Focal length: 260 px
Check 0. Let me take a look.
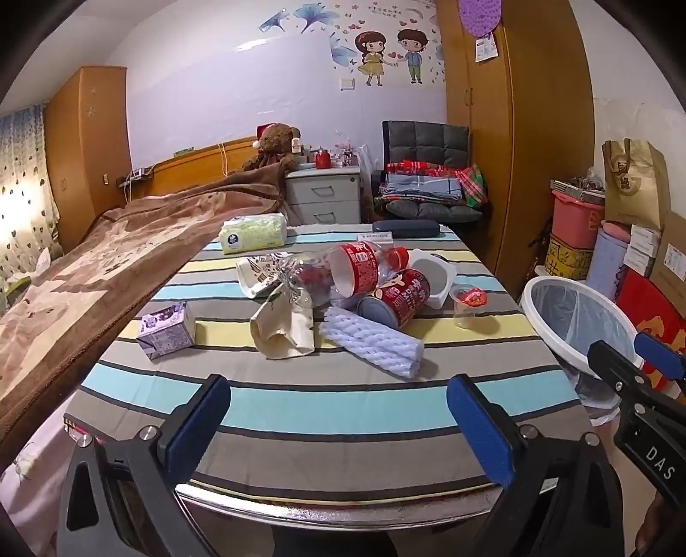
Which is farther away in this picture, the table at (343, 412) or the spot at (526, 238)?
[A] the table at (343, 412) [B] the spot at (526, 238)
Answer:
B
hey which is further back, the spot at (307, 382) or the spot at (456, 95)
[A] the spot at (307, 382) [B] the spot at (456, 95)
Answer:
B
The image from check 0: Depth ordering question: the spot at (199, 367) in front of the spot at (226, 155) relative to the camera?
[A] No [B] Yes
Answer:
B
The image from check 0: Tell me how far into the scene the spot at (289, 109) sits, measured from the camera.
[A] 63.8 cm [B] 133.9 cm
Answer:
B
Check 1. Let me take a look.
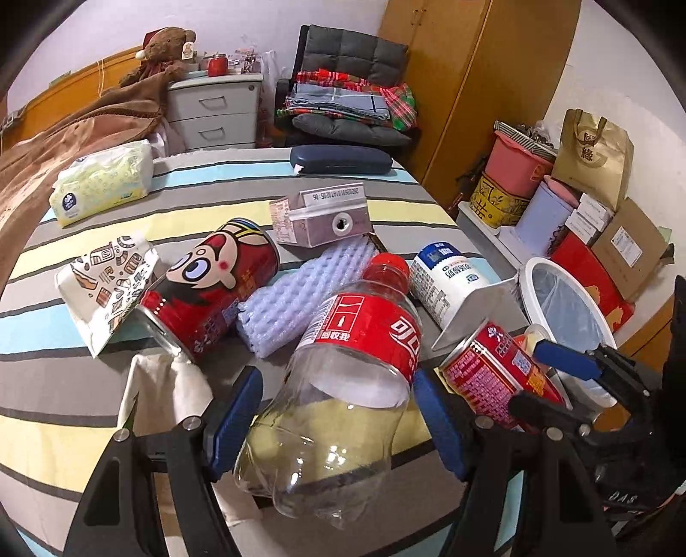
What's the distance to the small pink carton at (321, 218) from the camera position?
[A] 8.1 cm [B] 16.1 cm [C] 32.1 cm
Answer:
B
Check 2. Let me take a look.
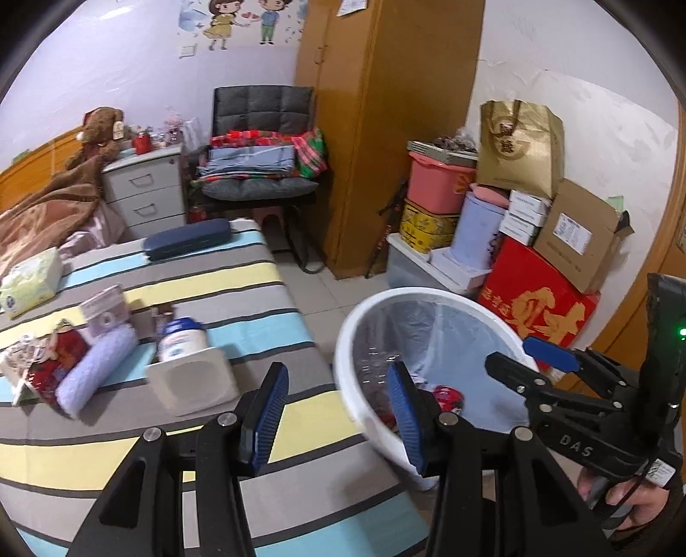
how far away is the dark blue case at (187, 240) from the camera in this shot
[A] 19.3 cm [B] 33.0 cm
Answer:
B
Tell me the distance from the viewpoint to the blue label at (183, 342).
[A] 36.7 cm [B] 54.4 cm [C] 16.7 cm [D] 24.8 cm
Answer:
C
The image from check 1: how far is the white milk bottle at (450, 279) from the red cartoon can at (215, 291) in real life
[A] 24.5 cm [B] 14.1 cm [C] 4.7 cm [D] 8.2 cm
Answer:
B
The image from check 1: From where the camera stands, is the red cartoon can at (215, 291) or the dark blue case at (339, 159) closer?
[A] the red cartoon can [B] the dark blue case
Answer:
A
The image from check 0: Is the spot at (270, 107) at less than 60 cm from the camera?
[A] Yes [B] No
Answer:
B
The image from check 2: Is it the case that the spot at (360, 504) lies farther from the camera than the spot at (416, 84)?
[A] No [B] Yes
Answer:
A
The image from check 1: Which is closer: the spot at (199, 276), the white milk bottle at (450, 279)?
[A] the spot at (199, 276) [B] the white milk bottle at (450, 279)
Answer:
A
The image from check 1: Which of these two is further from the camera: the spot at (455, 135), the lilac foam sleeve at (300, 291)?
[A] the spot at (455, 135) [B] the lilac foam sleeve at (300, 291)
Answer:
A
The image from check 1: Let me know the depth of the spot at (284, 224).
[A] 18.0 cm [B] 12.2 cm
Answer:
A
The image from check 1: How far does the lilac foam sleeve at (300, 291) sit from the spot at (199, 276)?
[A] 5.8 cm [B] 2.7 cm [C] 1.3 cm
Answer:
A
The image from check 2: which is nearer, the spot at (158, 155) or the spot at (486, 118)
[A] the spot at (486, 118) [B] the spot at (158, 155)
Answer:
A
